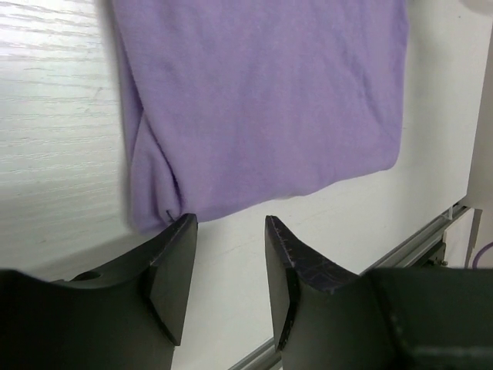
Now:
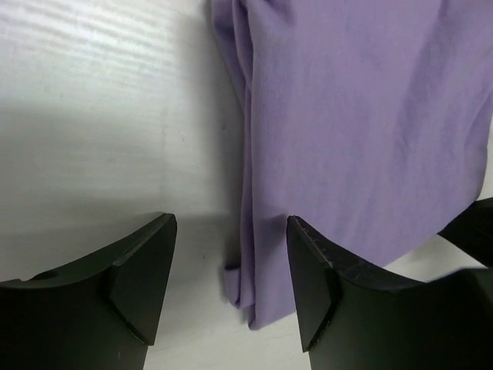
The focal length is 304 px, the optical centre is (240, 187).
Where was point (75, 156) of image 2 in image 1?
out of view
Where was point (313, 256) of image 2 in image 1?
on the gripper
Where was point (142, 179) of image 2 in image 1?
out of view
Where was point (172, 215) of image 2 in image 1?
moved
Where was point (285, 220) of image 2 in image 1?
moved
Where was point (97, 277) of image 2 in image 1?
on the gripper
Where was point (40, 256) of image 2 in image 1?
out of view
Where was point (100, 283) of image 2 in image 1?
on the gripper
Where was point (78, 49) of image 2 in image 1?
out of view
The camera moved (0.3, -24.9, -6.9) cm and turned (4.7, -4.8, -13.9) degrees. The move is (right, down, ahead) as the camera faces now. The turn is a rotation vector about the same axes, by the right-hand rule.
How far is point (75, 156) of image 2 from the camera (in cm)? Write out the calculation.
Match in image 1: out of view, so can't triangulate
Depth ≈ 12.1 cm
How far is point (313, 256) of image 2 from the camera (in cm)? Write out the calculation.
Match in image 1: it moves with the camera, so can't triangulate
Depth ≈ 9.1 cm
